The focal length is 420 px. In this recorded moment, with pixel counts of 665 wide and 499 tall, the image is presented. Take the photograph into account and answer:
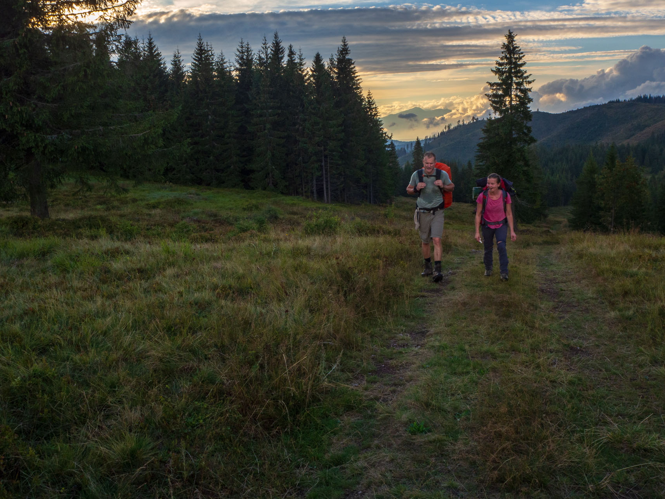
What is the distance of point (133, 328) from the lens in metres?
4.94

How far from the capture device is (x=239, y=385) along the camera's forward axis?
373cm

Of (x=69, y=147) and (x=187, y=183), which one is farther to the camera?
(x=187, y=183)

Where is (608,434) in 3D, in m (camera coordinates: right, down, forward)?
(2.03, 1.36, 3.11)

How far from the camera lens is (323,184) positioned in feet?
165

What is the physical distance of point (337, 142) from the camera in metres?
47.0

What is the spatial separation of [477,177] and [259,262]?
221 ft

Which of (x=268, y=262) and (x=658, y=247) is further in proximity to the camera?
(x=658, y=247)

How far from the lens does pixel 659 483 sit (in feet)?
8.84

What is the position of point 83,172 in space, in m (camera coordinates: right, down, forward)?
(-9.14, -2.81, 15.62)

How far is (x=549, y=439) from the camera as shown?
3.01 metres

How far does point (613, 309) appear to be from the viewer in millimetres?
6195

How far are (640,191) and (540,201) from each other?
13.7 m

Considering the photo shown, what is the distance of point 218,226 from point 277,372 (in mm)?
14251

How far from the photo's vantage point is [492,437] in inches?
123

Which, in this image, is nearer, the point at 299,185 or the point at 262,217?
the point at 262,217

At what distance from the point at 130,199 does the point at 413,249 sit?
25262mm

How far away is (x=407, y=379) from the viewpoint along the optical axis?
4355 millimetres

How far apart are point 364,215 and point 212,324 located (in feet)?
88.3

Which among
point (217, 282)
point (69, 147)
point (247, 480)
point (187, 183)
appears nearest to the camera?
point (247, 480)

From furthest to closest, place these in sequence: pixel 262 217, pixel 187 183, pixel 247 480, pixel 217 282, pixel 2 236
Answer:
pixel 187 183 > pixel 262 217 > pixel 2 236 > pixel 217 282 > pixel 247 480

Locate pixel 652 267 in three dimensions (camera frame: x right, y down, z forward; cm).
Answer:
(619, 35, 818)

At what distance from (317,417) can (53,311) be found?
3.67 meters
